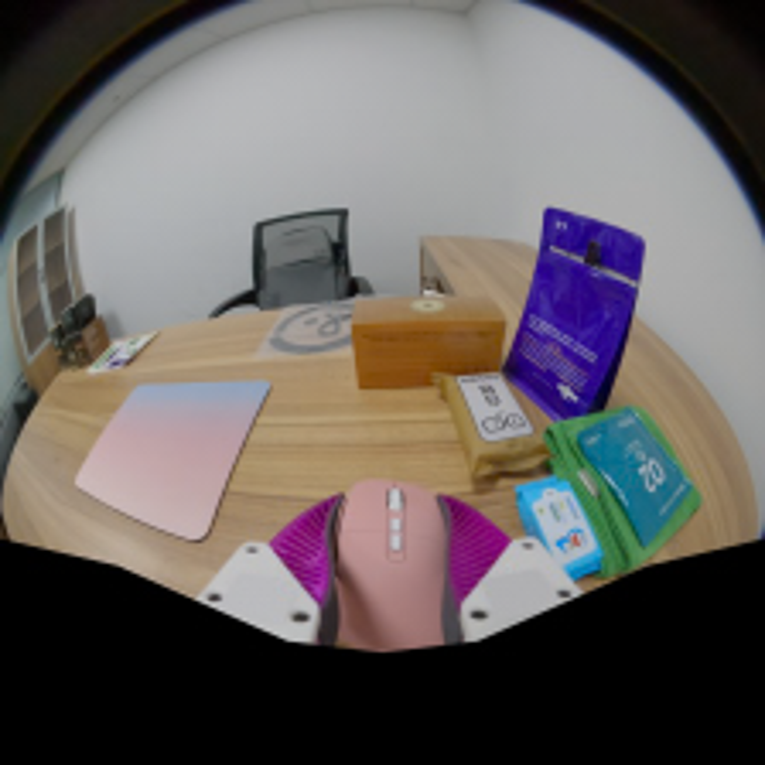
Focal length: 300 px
The overall length of the small box at pixel (397,339) works out to 6 inches.
The real width of the small box at pixel (397,339) is roughly 3 inches.
The scene depth at the small box at pixel (397,339) is 11 inches.
